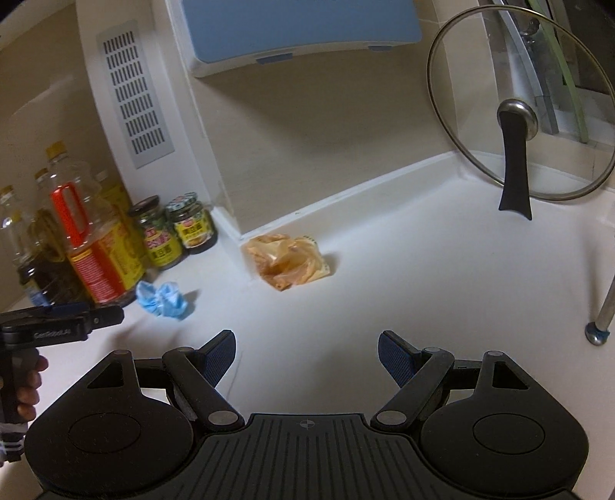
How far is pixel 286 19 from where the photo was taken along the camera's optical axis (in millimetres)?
205

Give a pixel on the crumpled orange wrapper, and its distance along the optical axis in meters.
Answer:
[286, 264], 0.329 meters

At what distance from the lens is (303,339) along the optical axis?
27.0 cm

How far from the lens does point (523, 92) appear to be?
1.066ft

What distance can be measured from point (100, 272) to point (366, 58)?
513 mm

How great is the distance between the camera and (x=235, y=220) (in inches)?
13.79

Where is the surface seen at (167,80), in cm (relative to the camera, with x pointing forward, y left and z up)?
(40.0, 25.4, 33.9)

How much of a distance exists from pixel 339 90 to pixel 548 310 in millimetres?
366

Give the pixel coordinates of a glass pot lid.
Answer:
(515, 131)

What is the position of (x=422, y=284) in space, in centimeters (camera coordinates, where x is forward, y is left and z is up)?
(29.2, -12.5, -1.9)

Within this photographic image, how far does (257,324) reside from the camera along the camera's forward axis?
0.997 ft

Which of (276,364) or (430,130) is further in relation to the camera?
(430,130)

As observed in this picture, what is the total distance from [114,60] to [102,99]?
0.262ft

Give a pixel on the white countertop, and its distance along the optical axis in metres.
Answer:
(423, 289), 0.285 metres

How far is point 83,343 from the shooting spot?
35.0 centimetres

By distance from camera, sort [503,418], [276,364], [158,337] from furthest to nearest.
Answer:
[158,337] → [276,364] → [503,418]

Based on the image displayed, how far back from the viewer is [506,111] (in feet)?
0.890

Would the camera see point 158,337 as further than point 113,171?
No

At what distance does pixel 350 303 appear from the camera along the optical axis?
0.297 m

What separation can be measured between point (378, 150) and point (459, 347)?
1.031 ft
